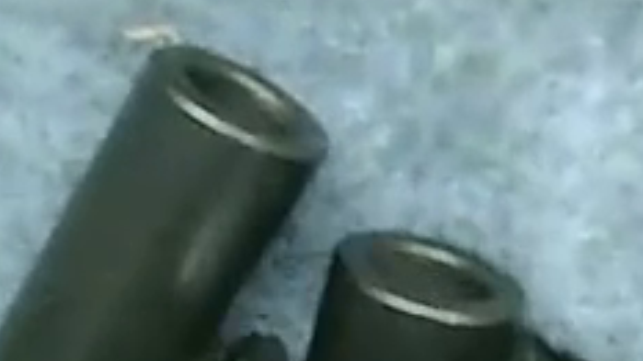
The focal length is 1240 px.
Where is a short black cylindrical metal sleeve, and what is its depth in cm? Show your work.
Pixel: (205, 158)
Edge pixels: (66, 201), (230, 298)
Apparent span = √((230 − 66)² + (298 − 201)²) = 191 px
True span ≈ 1.7 cm
Distance = focal length × true span / apparent span = 1240 × 1.7 / 191 = 11.0 cm
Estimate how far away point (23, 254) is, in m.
0.123
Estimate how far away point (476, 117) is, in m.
0.113
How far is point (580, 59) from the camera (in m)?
0.111
